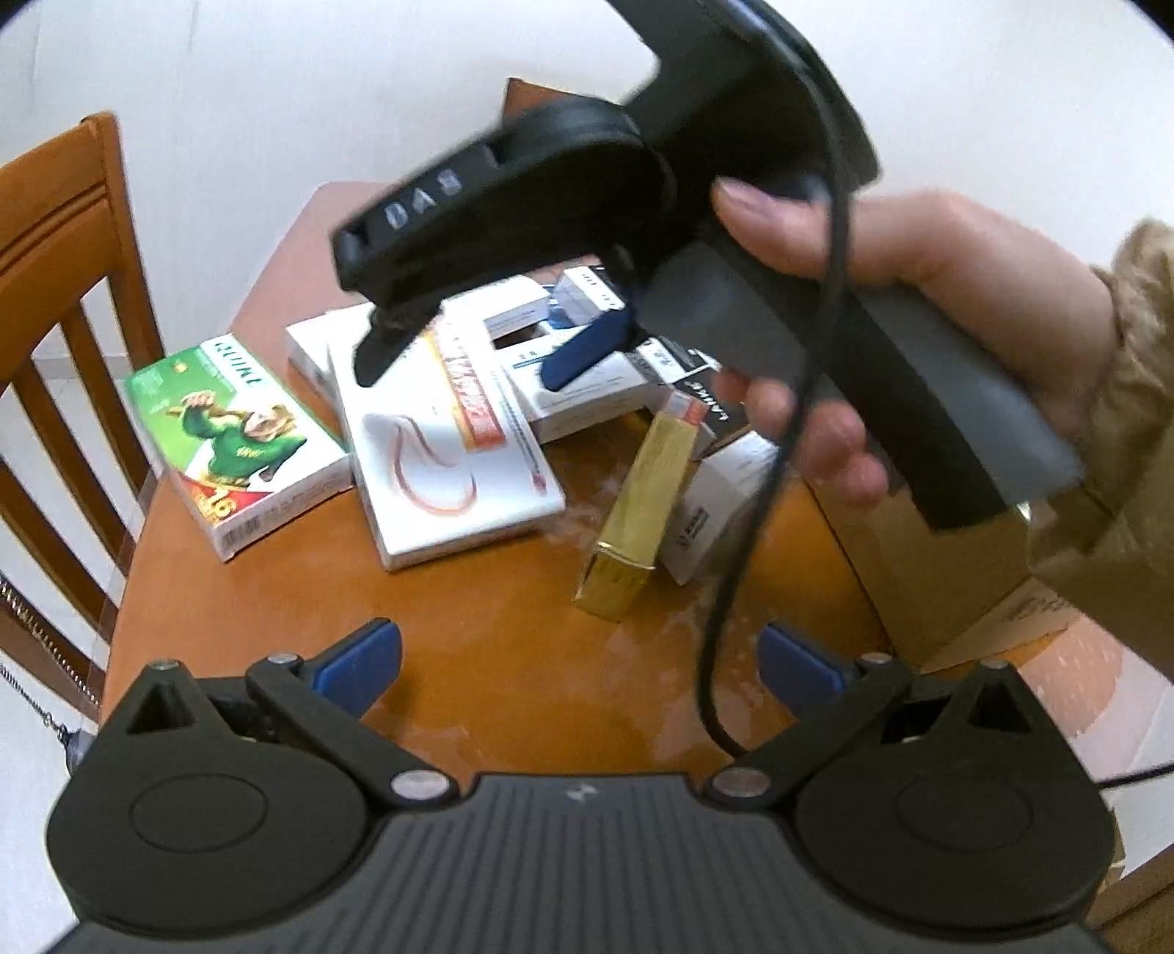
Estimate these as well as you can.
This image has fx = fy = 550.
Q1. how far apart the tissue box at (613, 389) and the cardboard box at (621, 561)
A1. 12.1 cm.

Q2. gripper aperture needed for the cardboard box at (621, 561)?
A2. 2.3 cm.

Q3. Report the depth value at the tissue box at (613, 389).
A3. 29.7 cm.

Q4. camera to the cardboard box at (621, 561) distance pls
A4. 20.9 cm.

